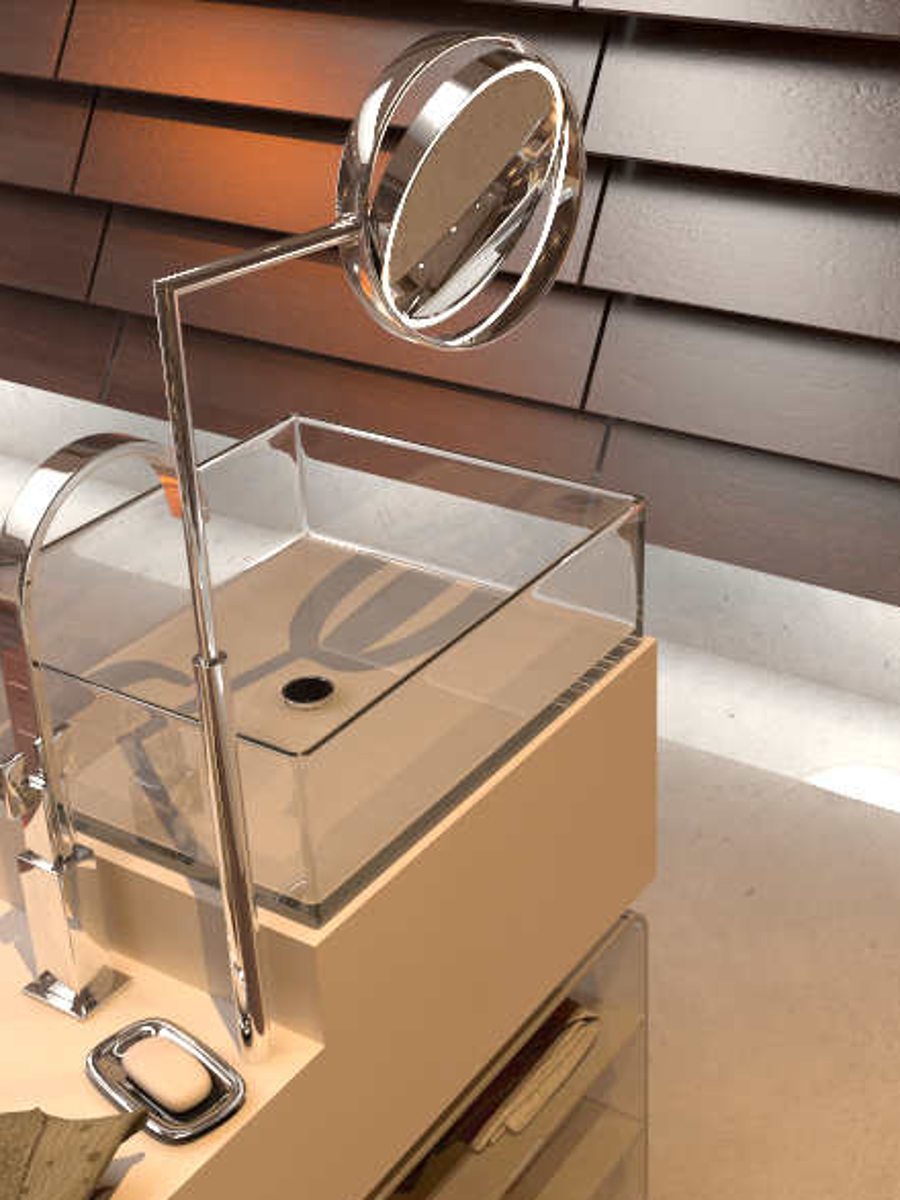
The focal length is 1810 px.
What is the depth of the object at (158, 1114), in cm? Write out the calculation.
Edges: (111, 1035), (218, 1125)
True size: about 8.5 cm
Size in the image = sqrt((218 - 111)^2 + (1125 - 1035)^2) = 140 px
Distance from the camera = focal length * true size / size in the image = 1810 * 8.5 / 140 = 109.9 cm
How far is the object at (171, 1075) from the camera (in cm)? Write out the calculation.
Edges: (132, 1044), (201, 1103)
True size: about 5.4 cm
Size in the image = sqrt((201 - 132)^2 + (1103 - 1044)^2) = 91 px
Distance from the camera = focal length * true size / size in the image = 1810 * 5.4 / 91 = 107.4 cm
